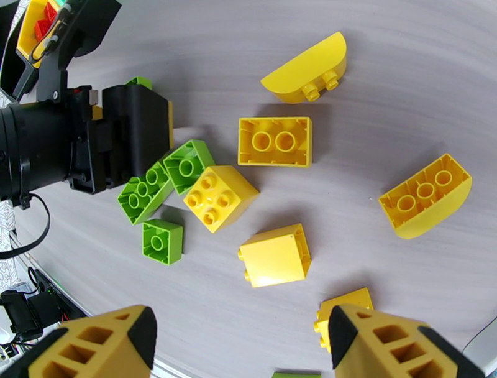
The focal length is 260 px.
Horizontally, does moving the gripper right lead toward the yellow lego at (x=318, y=68)? Write 1 for yes and 0 for no. 1
Is it the yellow block at (x=275, y=256) or the yellow square brick at (x=360, y=297) that is closer to the gripper's fingertips? The yellow block
Tell me whether the yellow lego at (x=318, y=68) needs to go down or up in the image to reach the yellow square brick at (x=360, y=297). Down
